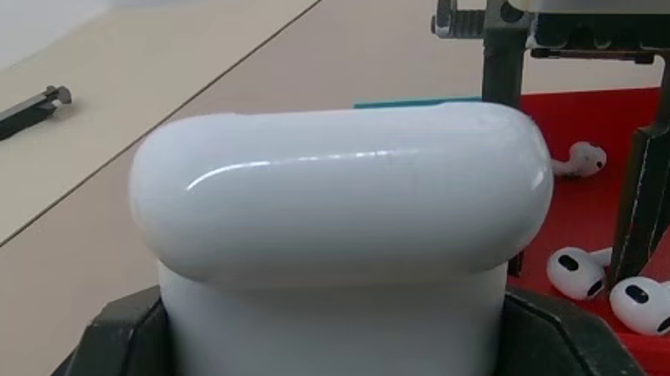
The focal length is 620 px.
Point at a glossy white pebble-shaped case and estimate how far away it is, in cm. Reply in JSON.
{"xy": [335, 247], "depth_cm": 7.1}
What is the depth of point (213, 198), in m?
0.070
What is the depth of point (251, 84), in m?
0.454
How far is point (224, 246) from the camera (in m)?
0.071
